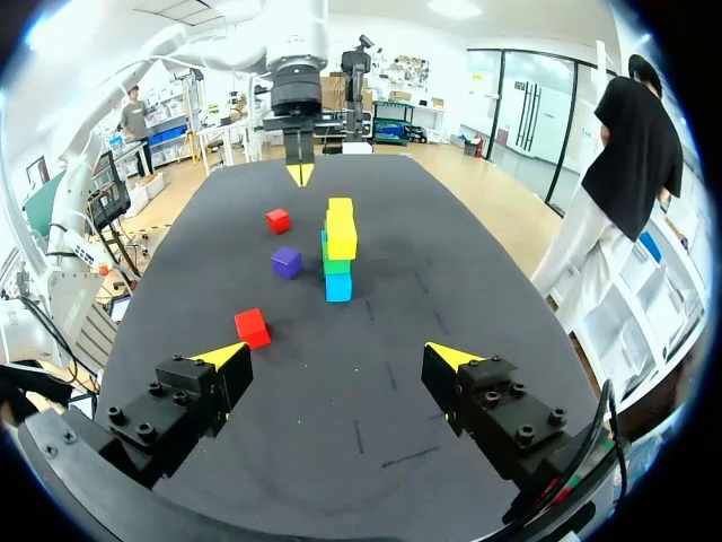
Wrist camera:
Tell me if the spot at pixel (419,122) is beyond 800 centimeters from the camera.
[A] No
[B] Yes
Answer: [A]
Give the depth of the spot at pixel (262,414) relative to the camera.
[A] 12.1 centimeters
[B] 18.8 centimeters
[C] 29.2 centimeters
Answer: [B]
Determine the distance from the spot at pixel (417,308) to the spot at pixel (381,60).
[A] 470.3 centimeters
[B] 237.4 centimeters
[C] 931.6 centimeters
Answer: [A]
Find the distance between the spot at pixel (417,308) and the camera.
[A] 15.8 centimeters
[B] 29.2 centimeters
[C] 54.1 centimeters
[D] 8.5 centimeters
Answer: [B]
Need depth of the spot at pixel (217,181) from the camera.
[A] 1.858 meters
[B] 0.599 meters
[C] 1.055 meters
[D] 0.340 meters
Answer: [B]
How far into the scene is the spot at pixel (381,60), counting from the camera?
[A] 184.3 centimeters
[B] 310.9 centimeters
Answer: [B]
